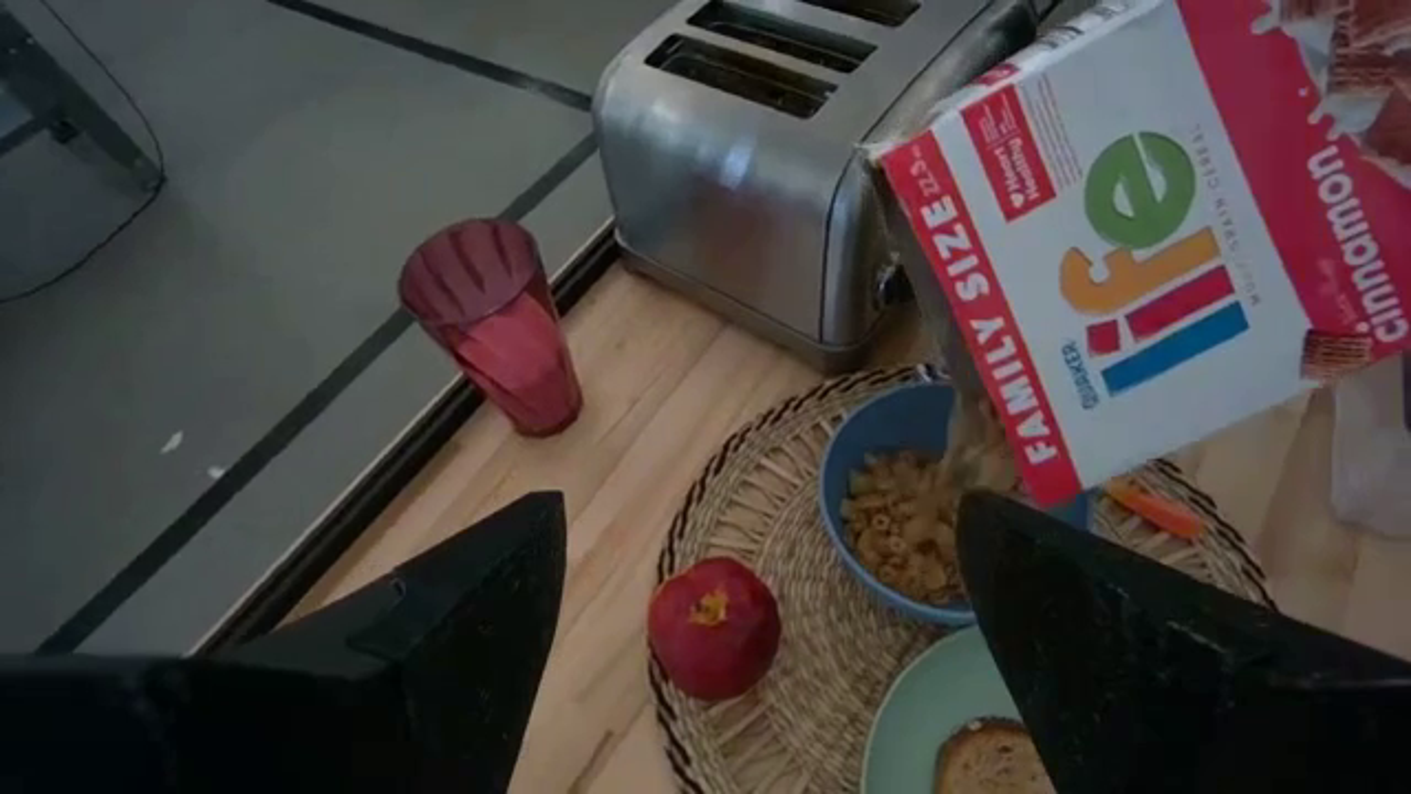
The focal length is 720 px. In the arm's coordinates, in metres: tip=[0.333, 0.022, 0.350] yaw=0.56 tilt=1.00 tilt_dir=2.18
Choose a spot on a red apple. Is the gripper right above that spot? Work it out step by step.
Red apple: at (713, 614)
Going straight down, the gripper lands: below the image
Error right in the image ≈ -0.029 m
Error up in the image ≈ 0.087 m
Image right, in the arm's axes = (cos(yaw), sin(yaw)) = (cos(0.56), sin(0.56)) = (0.847, 0.531)
Image up, in the arm's axes = (-sin(yaw), cos(yaw)) = (-0.531, 0.847)
Move = error right × image right + error up × image up = -0.029 × (0.847, 0.531) + 0.087 × (-0.531, 0.847) = (-0.071, 0.058) m
New position = tip + move = (0.333, 0.022) + (-0.071, 0.058) = (0.262, 0.080) m
Length of the move = √((-0.071)² + 0.058²) = 0.092 m
Lined up (within 0.02 m)? 0.092 ≥ 0.02, so no
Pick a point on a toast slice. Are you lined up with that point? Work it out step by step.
Toast slice: at (986, 759)
Going straight down, the gripper lands: below the image
Error right in the image ≈ 0.112 m
Error up in the image ≈ 0.026 m
Image right, in the arm's axes = (cos(yaw), sin(yaw)) = (cos(0.56), sin(0.56)) = (0.847, 0.531)
Image up, in the arm's axes = (-sin(yaw), cos(yaw)) = (-0.531, 0.847)
Move = error right × image right + error up × image up = 0.112 × (0.847, 0.531) + 0.026 × (-0.531, 0.847) = (0.081, 0.081) m
New position = tip + move = (0.333, 0.022) + (0.081, 0.081) = (0.414, 0.103) m
Length of the move = √(0.081² + 0.081²) = 0.115 m
Lined up (within 0.02 m)? 0.115 ≥ 0.02, so no
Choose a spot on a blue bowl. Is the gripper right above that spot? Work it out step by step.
Blue bowl: at (898, 422)
Going straight down, the gripper lands: below the image
Error right in the image ≈ 0.088 m
Error up in the image ≈ 0.213 m
Image right, in the arm's axes = (cos(yaw), sin(yaw)) = (cos(0.56), sin(0.56)) = (0.847, 0.531)
Image up, in the arm's axes = (-sin(yaw), cos(yaw)) = (-0.531, 0.847)
Move = error right × image right + error up × image up = 0.088 × (0.847, 0.531) + 0.213 × (-0.531, 0.847) = (-0.039, 0.227) m
New position = tip + move = (0.333, 0.022) + (-0.039, 0.227) = (0.294, 0.249) m
Length of the move = √((-0.039)² + 0.227²) = 0.230 m
Lined up (within 0.02 m)? 0.230 ≥ 0.02, so no
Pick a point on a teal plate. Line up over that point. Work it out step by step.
Teal plate: at (949, 691)
Going straight down, the gripper lands: below the image
Error right in the image ≈ 0.099 m
Error up in the image ≈ 0.062 m
Image right, in the arm's axes = (cos(yaw), sin(yaw)) = (cos(0.56), sin(0.56)) = (0.847, 0.531)
Image up, in the arm's axes = (-sin(yaw), cos(yaw)) = (-0.531, 0.847)
Move = error right × image right + error up × image up = 0.099 × (0.847, 0.531) + 0.062 × (-0.531, 0.847) = (0.051, 0.105) m
New position = tip + move = (0.333, 0.022) + (0.051, 0.105) = (0.384, 0.127) m
Length of the move = √(0.051² + 0.105²) = 0.117 m
Lined up before moving (within 0.02 m)? 0.117 ≥ 0.02, so no
